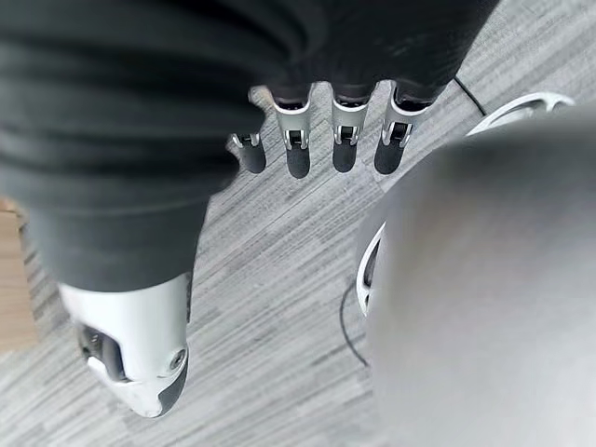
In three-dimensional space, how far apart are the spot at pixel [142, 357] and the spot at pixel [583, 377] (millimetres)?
126 mm
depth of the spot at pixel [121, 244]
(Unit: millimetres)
65 mm
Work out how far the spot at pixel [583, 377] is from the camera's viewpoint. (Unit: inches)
3.3 in
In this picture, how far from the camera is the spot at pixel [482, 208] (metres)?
0.116 m
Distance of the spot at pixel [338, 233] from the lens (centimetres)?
63.0 cm
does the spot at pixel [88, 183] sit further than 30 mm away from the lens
Yes
